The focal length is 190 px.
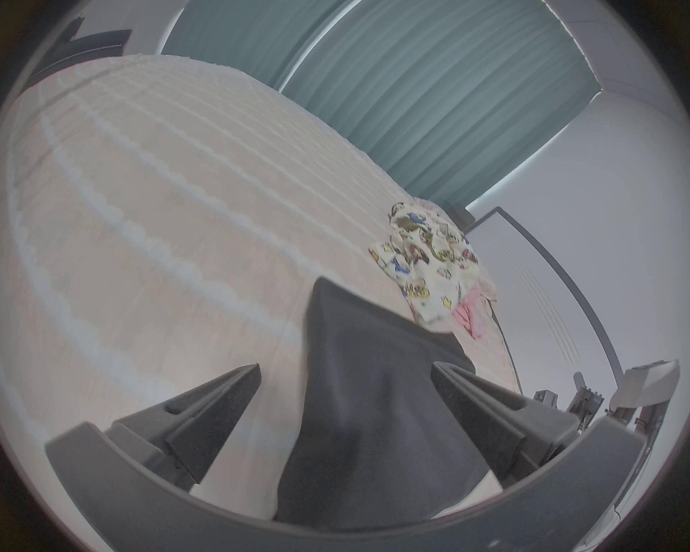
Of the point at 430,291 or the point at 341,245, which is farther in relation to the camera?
the point at 430,291

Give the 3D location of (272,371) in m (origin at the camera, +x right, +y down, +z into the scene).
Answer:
(-0.049, 0.065, 0.114)

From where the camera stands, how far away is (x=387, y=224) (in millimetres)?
445

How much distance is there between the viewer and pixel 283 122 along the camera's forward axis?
16.88 inches

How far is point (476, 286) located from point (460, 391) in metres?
0.44

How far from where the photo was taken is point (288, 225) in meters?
0.20

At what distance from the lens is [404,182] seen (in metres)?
1.41

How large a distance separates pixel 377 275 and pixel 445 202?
1.63 m

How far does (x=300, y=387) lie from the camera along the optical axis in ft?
0.39

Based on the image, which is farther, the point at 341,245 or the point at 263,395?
the point at 341,245

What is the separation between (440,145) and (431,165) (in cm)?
18.0

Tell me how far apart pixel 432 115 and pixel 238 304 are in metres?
1.65

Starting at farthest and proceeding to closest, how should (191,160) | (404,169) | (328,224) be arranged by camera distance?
(404,169)
(328,224)
(191,160)

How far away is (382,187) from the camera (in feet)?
2.28

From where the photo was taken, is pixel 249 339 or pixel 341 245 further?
pixel 341 245

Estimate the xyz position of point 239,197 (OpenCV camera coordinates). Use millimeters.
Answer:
(-114, -86, 177)

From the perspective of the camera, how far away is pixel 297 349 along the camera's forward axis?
136 millimetres

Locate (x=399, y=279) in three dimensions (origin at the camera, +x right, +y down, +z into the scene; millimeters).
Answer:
(87, 5, 289)

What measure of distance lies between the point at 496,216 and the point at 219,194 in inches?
61.87

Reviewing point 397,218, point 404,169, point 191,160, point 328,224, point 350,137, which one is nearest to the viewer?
point 191,160

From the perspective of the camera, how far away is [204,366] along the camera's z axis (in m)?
0.09

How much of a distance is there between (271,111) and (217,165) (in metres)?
0.47

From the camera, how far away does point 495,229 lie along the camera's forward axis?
1033 millimetres
